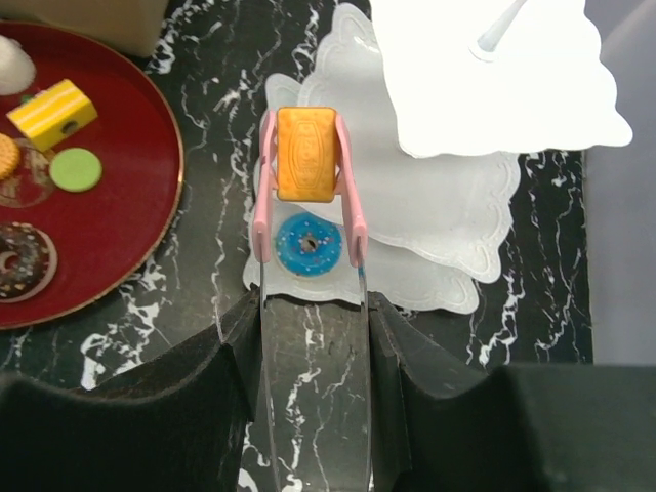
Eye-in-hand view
<question>Suppose someone exchanges the positions of the blue donut and the green round cookie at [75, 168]; where would the green round cookie sit relative to the blue donut in the photo, right or left?</question>
<answer>Right</answer>
<question>If the blue donut were moved slightly leftward in the frame, would it get farther from the green round cookie in the image?</question>
<answer>No</answer>
